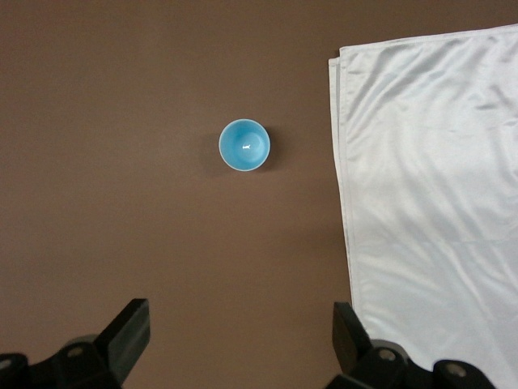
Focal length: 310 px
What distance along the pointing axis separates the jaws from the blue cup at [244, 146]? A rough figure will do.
About 16 inches, forward only.
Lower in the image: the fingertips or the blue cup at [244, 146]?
The fingertips are lower in the image.
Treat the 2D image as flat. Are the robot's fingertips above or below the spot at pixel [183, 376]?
In the 2D image, the robot's fingertips are above the spot at pixel [183, 376].
